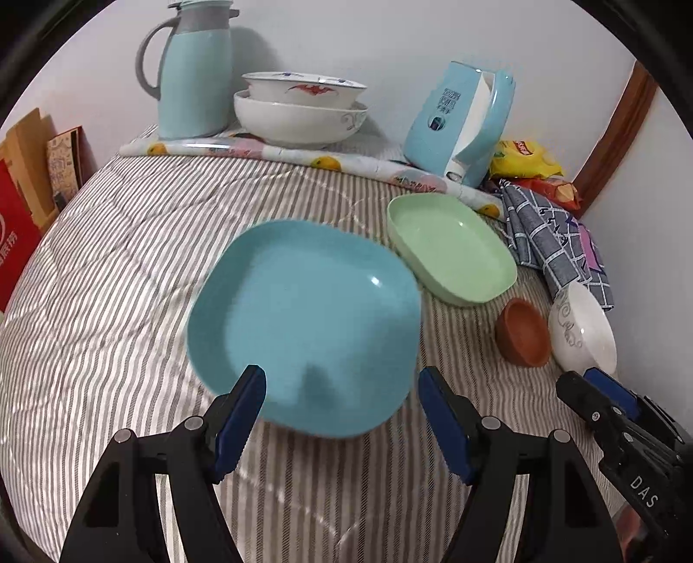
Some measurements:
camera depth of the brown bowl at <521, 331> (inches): 8.9
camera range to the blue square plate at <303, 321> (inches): 7.2
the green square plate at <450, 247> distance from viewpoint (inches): 11.2
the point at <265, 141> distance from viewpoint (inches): 11.5
